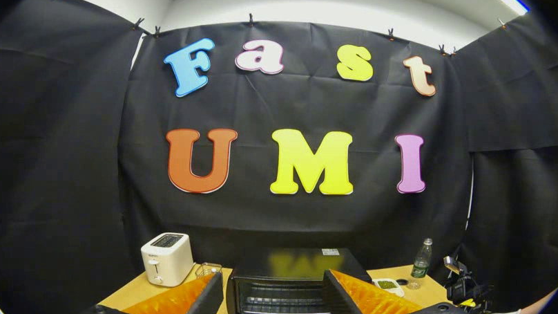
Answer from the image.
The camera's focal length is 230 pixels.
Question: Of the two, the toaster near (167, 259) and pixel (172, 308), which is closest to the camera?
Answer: pixel (172, 308)

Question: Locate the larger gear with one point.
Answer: no larger gear in this image

